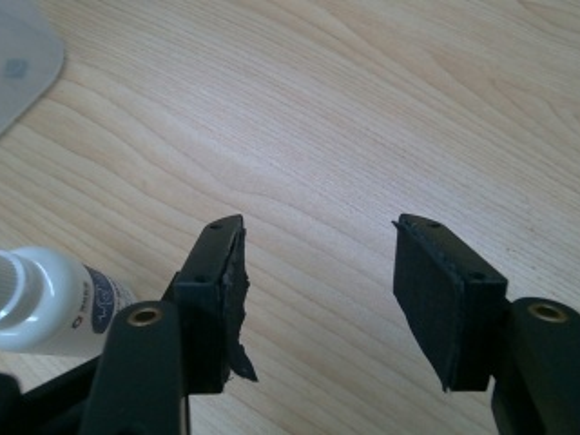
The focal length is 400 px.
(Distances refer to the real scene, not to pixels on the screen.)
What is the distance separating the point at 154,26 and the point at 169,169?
0.299 ft

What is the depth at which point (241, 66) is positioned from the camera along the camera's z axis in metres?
0.200

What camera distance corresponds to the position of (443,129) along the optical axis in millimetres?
180

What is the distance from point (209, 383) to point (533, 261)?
13.9 cm

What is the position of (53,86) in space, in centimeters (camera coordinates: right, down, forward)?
(-12.3, -6.8, 20.2)

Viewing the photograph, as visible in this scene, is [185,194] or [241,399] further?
[185,194]

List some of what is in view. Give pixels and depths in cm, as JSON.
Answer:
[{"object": "bottle", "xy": [40, 299], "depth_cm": 10.6}]

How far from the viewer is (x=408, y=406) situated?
140 mm

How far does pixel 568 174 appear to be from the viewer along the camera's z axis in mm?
168

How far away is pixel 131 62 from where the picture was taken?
0.205m

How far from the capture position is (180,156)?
0.599 ft

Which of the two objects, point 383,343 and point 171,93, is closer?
point 383,343

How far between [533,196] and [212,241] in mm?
143

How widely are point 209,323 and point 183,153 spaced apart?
12.7 cm

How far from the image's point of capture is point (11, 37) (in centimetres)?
21.5

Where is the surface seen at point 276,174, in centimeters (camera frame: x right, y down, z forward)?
(-0.6, -1.9, 17.6)

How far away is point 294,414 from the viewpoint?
5.54 inches

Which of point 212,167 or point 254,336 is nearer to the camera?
point 254,336
